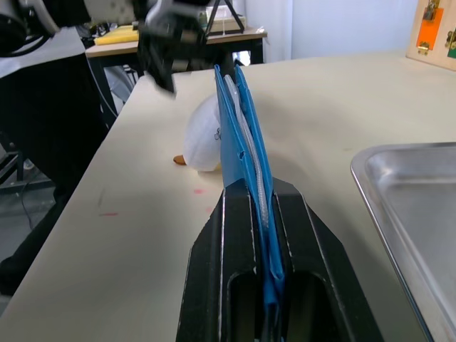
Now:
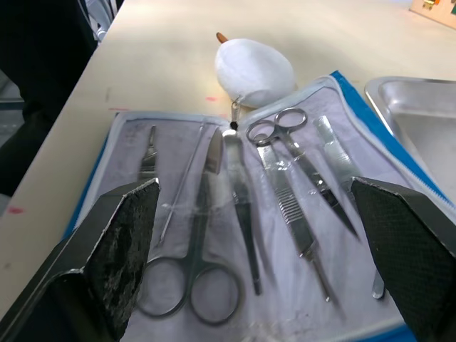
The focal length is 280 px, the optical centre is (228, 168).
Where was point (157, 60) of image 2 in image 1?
[152, 152]
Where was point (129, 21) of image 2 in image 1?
[133, 112]
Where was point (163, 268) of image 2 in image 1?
out of view
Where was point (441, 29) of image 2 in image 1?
[440, 74]
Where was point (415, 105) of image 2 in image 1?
[411, 174]
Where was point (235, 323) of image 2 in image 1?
out of view
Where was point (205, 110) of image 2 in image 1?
[190, 207]
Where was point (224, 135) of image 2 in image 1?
hidden
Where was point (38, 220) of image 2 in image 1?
out of view
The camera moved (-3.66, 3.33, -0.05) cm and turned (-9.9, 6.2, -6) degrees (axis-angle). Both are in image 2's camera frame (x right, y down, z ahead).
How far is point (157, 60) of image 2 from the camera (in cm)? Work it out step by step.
In image 1: (152, 152)
Lens distortion: small
Corrected for the turn = (152, 152) rotated by (9.9, -6.2, 6) degrees = (121, 91)
Parallax in x = 121 − 157 = -36 px
Pixels from centre = 121 − 228 = -107 px
Depth = (focal length × move right − pixels from centre × move ahead) / parallax = (280 × (-3.66) − (-107) × (-0.05)) / (-36) = (-1024.8 − 5.35) / (-36) = -1030.15 / (-36) = 28.6 cm
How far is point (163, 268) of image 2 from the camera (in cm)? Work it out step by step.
In image 1: out of view, so can't triangulate
Depth by eye ≈ 11.8 cm
